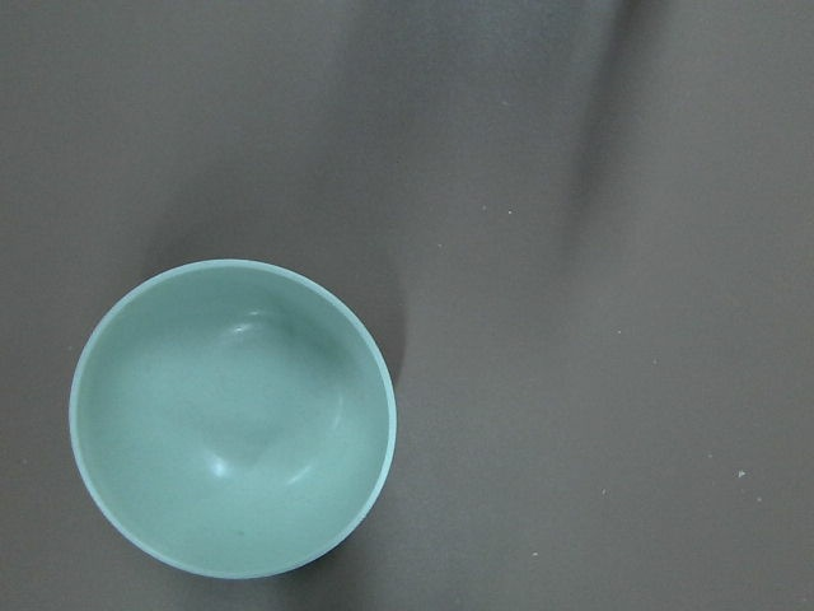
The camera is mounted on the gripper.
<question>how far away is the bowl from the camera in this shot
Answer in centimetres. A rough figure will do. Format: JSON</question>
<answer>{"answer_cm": 29}</answer>
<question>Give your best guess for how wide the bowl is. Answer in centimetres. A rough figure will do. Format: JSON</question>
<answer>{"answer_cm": 13}</answer>
